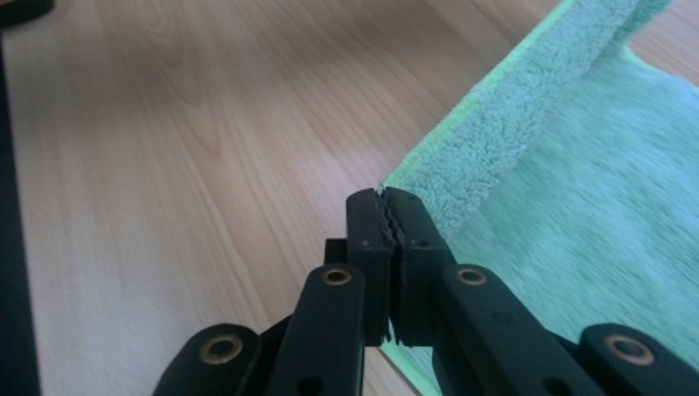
> depth from camera for the fluffy towel at (595, 205)
Report lengths in cm. A rough figure will do. Leave out the unit.
18
> Need the farther of point (521, 58) and point (86, 56) from the camera.
point (86, 56)
> Which is at less depth: point (403, 258) or point (424, 86)?
point (403, 258)
> How far back from the lens is point (58, 86), in cm? A rough figure will do. Leave out the unit.
22
> 10 cm — is point (333, 183) closer than that to the camera? Write 1 for yes and 0 for no.
0
> Camera distance of point (104, 289), in cm? A rough figure will do. Leave out the unit.
16
> Straight-line distance, point (424, 86) to point (86, 56), in cm? A rough figure will do. Leave out the unit.
22
> How far is point (104, 289) from the fluffy towel at (595, 205), in cm? A rough figure will do. Leave out the unit.
24
